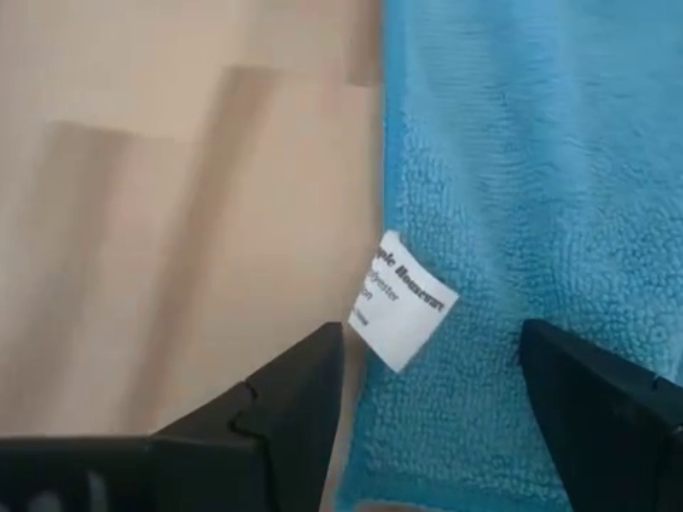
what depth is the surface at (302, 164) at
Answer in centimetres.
Roughly 12.7cm from the viewpoint.

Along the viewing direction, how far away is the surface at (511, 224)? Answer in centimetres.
The camera is 11.5cm from the surface at (511, 224).

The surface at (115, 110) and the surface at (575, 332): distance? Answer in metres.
Around 0.137m.

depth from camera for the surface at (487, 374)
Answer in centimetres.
Close to 10.7cm.

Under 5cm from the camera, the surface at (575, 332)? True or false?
False

